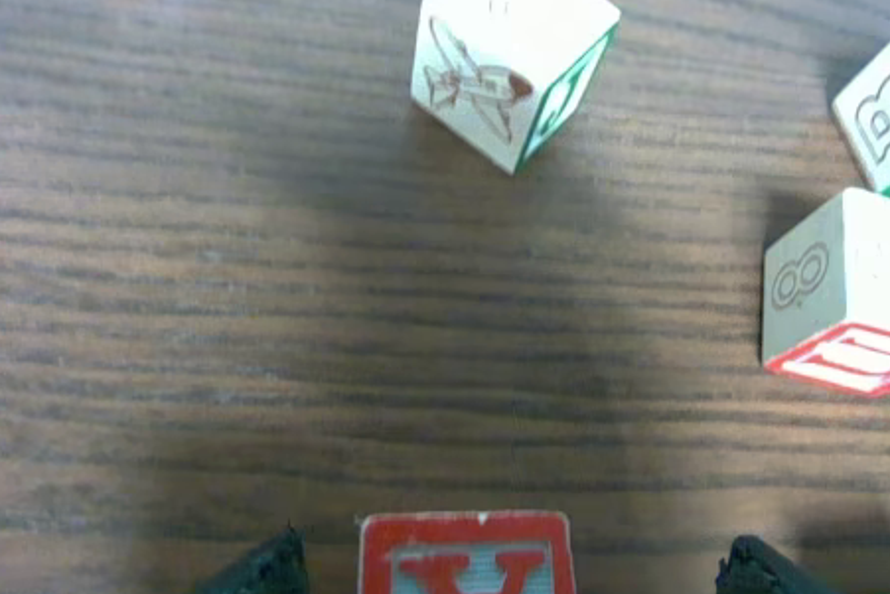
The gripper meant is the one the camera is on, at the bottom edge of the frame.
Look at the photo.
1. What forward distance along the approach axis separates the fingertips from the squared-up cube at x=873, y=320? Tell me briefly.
About 0.038 m along the axis.
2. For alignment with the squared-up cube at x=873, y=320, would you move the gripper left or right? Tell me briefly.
Looks like right.
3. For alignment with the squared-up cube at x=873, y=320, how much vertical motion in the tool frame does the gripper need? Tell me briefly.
Just 0.024 m up.
